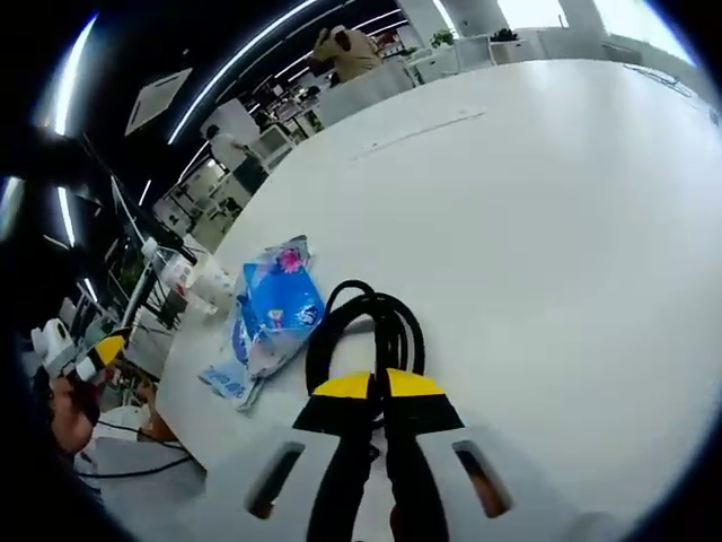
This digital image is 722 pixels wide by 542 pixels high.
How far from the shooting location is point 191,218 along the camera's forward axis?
3.959m

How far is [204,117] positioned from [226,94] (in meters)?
0.689

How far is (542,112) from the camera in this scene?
26.9 centimetres

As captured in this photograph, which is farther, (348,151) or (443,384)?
(348,151)

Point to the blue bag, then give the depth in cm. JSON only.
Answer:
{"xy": [274, 305], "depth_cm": 22.2}

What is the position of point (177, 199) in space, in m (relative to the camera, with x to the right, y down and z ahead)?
(-4.252, -1.418, 3.781)

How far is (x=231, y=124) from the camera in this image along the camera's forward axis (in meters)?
3.564

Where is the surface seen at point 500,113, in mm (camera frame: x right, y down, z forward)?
(231, -273, 324)

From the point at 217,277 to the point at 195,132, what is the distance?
221.50 inches

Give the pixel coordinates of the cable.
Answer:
(363, 328)

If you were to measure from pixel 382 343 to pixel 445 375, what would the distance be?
1.90 inches

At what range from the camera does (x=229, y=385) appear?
0.195 meters

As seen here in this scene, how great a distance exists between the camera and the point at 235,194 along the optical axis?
12.220ft

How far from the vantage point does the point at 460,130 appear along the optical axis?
0.337 meters

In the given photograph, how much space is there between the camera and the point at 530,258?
153 mm

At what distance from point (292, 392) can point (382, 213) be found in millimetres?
217

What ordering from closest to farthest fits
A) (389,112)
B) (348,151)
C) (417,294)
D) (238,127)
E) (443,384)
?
(443,384) < (417,294) < (348,151) < (389,112) < (238,127)

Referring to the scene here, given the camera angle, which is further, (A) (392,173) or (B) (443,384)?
(A) (392,173)

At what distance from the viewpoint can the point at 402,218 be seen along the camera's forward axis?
258 mm
